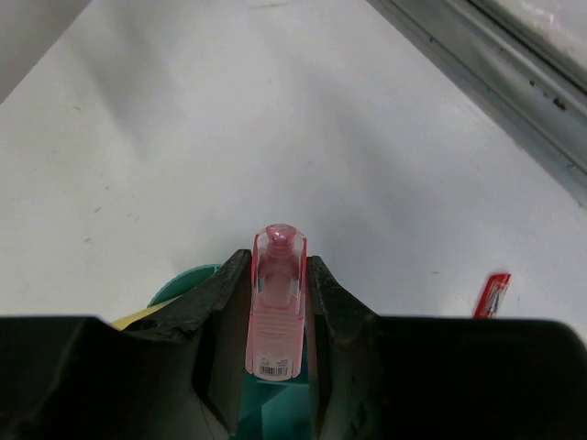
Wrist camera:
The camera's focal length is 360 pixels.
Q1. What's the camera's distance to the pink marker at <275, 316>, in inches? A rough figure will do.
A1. 6 in

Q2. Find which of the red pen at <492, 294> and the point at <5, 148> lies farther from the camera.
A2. the point at <5, 148>

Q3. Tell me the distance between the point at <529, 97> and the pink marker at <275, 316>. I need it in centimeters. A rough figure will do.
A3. 27 cm

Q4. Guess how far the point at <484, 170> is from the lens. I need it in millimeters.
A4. 282 mm

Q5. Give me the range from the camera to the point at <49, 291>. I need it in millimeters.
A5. 435 mm

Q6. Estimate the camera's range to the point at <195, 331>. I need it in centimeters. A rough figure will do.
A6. 7 cm

